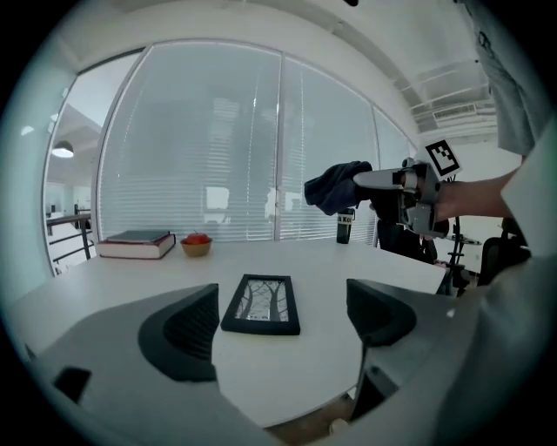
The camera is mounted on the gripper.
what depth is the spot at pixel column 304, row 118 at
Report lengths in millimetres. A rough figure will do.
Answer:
767
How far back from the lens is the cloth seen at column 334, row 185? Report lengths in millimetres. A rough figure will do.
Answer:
243
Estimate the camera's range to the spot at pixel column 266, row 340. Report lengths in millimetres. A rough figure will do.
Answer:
146
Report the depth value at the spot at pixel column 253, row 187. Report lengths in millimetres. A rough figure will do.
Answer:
713
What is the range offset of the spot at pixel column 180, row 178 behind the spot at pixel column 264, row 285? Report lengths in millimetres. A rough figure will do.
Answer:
292
